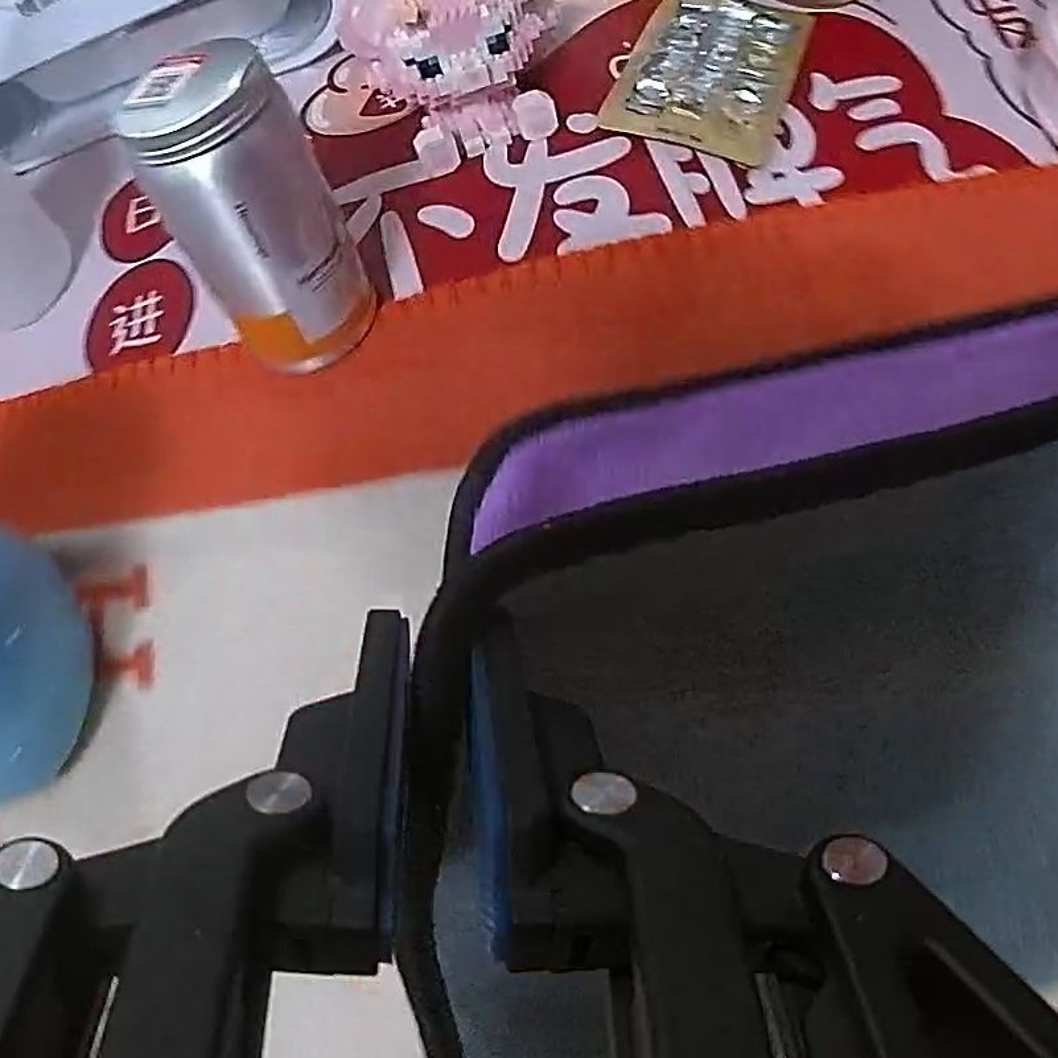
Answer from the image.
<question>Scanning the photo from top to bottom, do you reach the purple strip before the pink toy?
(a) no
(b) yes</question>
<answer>a</answer>
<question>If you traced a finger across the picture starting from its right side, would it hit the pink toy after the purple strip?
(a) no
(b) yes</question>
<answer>b</answer>
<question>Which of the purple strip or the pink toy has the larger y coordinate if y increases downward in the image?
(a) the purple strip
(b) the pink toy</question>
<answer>a</answer>
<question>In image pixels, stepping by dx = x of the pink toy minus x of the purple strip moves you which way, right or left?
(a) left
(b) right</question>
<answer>a</answer>
